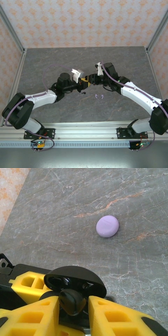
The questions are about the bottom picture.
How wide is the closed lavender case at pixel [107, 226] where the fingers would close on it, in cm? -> I'd estimate 4.9 cm.
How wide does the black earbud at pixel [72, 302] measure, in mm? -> I'd put it at 19 mm.
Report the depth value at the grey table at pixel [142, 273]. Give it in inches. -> Close to 9.7 in.
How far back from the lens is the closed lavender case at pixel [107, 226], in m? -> Estimated at 0.290 m.
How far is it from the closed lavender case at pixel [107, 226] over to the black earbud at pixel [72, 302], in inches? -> Around 9.1 in.
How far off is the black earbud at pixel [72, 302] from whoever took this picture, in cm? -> Looks like 8.7 cm.
